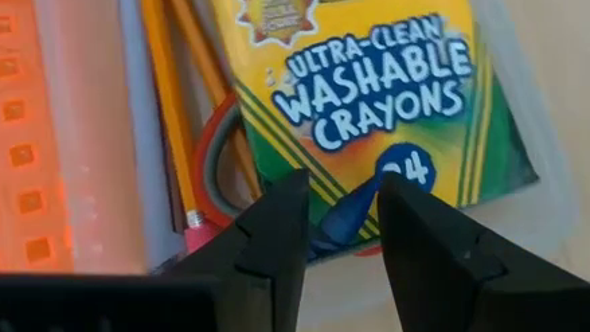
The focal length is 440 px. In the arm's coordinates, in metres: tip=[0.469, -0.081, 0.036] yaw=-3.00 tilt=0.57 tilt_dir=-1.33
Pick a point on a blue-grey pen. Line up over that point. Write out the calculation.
Blue-grey pen: pixel (136, 73)
Going straight down, the gripper lands at: (343, 193)
Error right in the image ≈ -0.071 m
Error up in the image ≈ 0.043 m
Image right, in the arm's axes = (cos(yaw), sin(yaw)) = (cos(-3.00), sin(-3.00)) = (-0.990, -0.141)
Image up, in the arm's axes = (-sin(yaw), cos(yaw)) = (0.141, -0.990)
Move = error right × image right + error up × image up = -0.071 × (-0.990, -0.141) + 0.043 × (0.141, -0.990) = (0.076, -0.033) m
Target = tip + move = (0.469, -0.081) + (0.076, -0.033) = (0.545, -0.114) m
Distance to move = √(0.076² + (-0.033)²) = 0.083 m
Lined up before the move (within 0.02 m)? 0.083 ≥ 0.02, so no
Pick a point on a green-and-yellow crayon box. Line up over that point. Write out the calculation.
Green-and-yellow crayon box: pixel (355, 59)
Going straight down, the gripper lands at: (343, 193)
Error right in the image ≈ 0.004 m
Error up in the image ≈ 0.034 m
Image right, in the arm's axes = (cos(yaw), sin(yaw)) = (cos(-3.00), sin(-3.00)) = (-0.990, -0.141)
Image up, in the arm's axes = (-sin(yaw), cos(yaw)) = (0.141, -0.990)
Move = error right × image right + error up × image up = 0.004 × (-0.990, -0.141) + 0.034 × (0.141, -0.990) = (0.001, -0.034) m
Target = tip + move = (0.469, -0.081) + (0.001, -0.034) = (0.470, -0.115) m
Distance to move = √(0.001² + (-0.034)²) = 0.034 m
Lined up before the move (within 0.02 m)? 0.034 ≥ 0.02, so no
